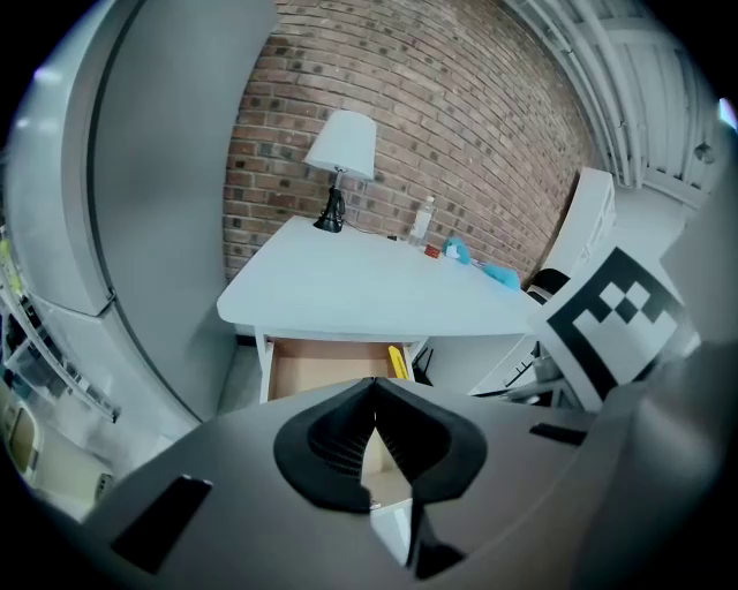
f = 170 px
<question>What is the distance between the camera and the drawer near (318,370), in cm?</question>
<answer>38.4 cm.</answer>
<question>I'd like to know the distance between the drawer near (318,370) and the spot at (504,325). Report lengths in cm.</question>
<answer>The distance is about 44.7 cm.</answer>
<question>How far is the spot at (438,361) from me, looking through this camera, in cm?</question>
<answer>It's 93.1 cm away.</answer>
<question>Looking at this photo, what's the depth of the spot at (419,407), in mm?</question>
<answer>That's 66 mm.</answer>
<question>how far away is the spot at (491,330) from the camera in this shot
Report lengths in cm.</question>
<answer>Roughly 31.0 cm from the viewpoint.</answer>
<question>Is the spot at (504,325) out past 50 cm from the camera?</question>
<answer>No.</answer>
